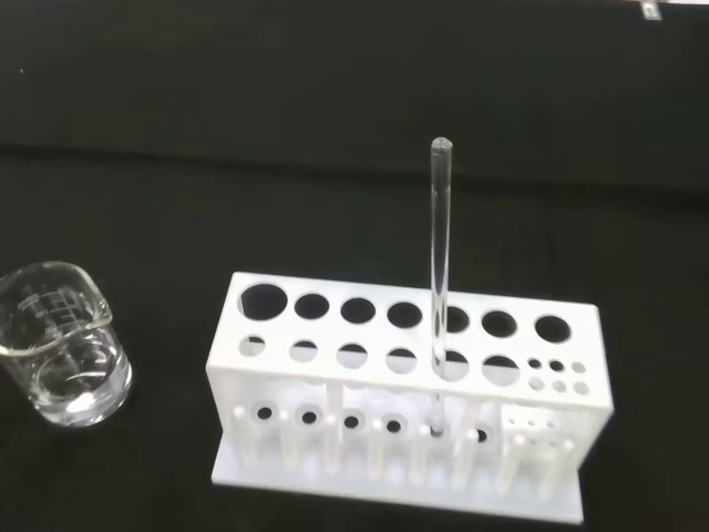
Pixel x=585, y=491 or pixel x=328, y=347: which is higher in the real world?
Pixel x=328, y=347.

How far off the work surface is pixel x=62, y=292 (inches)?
2.8 in.

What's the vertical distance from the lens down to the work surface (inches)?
16.4 in.

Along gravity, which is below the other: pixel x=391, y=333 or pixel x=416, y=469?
Pixel x=416, y=469.

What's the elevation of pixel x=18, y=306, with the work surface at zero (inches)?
2.9 in.

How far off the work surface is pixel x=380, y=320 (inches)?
3.5 in.

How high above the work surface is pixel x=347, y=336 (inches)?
3.5 in.

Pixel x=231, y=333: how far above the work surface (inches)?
3.4 in.

